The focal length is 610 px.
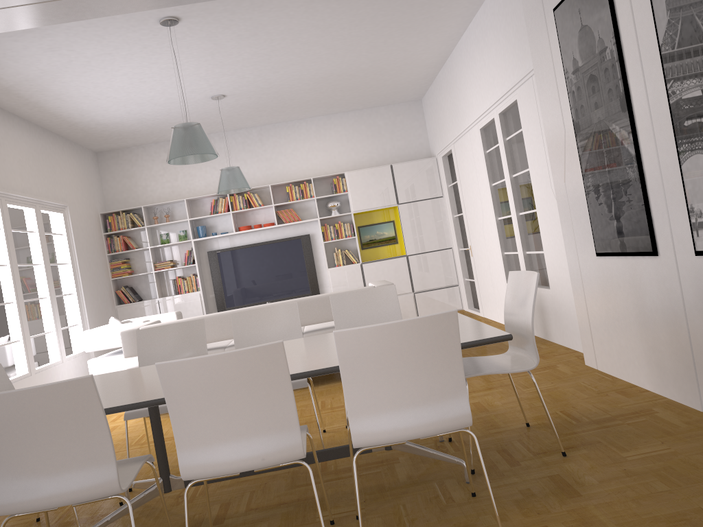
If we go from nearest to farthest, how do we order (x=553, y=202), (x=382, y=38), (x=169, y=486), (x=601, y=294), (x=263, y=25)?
(x=169, y=486)
(x=601, y=294)
(x=553, y=202)
(x=263, y=25)
(x=382, y=38)

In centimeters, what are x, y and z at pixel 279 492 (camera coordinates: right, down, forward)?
(-39, 130, 327)

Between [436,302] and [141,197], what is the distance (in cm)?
506

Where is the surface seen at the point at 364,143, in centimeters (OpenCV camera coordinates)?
(21, -177, 1004)

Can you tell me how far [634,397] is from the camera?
382 cm

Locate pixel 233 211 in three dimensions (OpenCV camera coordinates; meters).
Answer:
(-1.86, -0.63, 9.61)

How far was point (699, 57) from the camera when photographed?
2.85 metres

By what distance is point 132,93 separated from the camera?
720 cm

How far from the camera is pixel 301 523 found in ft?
9.30

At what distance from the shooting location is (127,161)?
32.3 ft

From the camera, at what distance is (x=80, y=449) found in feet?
7.42

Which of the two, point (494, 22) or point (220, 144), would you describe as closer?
point (494, 22)

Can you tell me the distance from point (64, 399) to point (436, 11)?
17.7 ft

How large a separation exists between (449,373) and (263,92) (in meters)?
6.51

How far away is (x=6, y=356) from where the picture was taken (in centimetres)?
619

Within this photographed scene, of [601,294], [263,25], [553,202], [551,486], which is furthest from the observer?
[263,25]

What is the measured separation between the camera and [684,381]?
3.49 metres

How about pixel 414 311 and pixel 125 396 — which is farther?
pixel 414 311

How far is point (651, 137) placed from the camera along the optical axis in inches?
133

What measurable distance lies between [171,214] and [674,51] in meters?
8.13

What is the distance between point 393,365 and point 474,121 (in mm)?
5452

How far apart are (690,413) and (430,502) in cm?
164

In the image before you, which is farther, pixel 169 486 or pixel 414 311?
pixel 414 311
